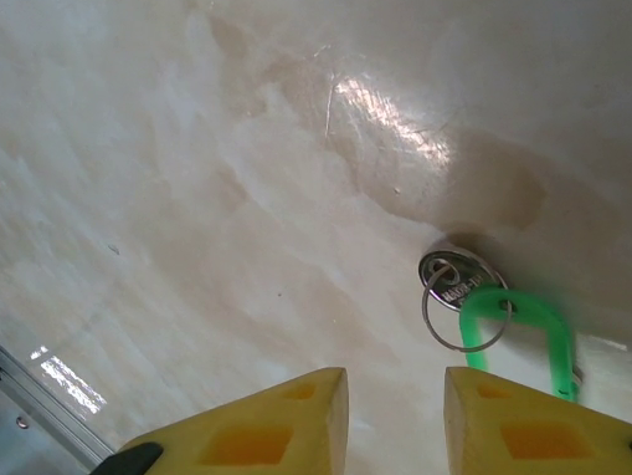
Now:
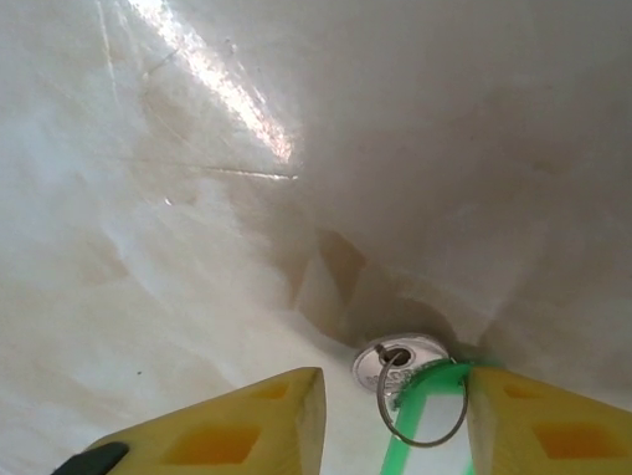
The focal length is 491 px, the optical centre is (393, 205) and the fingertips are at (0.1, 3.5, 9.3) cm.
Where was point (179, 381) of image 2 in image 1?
[305, 296]
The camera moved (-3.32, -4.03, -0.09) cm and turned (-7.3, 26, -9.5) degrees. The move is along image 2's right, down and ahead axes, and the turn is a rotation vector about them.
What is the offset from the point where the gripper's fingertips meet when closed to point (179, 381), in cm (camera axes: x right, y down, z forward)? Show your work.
In image 1: (305, 296)
Lens distortion: small
Without the rotation = (305, 296) rotated by (7.3, -26, 9.5) degrees = (26, 204)
Disparity in y = 204 − 381 = -177 px
Pixels from centre = 204 − 205 = -1 px
Depth = (focal length × move down − pixels from centre × move ahead) / disparity = (491 × (-4.03) − (-1) × (-0.09)) / (-177) = (-1978.73 − 0.09) / (-177) = -1978.82 / (-177) = 11.2 cm
Right of the camera = (x − centre x) × depth / focal length = (179 − 393) × 11.2 / 491 = -4.9 cm
Down from the camera = (y − centre y) × depth / focal length = (381 − 205) × 11.2 / 491 = 4.0 cm
From the fingertips = (right, down, depth) − fingertips = (-4.9, 4.0, 11.2) − (0.1, 3.5, 9.3) = (-5.0, 0.5, 1.9) cm
Between the fingers? no
